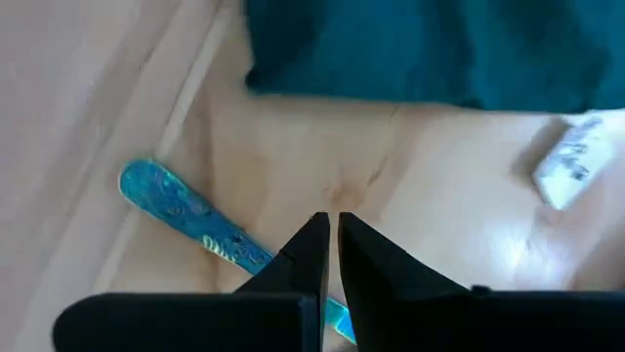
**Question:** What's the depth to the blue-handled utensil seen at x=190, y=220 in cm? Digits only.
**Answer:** 13.3

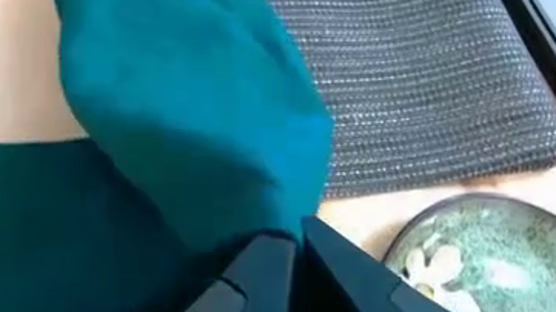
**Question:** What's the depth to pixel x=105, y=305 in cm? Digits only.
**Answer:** 24.1

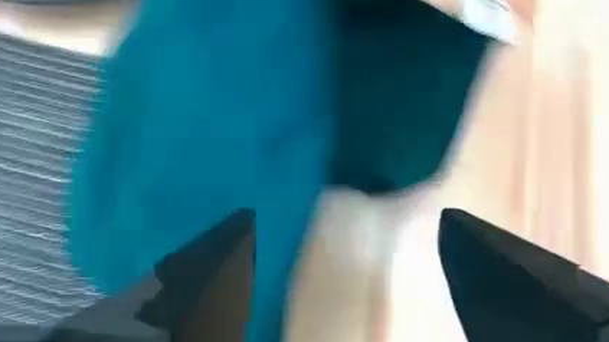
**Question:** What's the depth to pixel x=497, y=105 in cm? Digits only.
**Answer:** 30.7

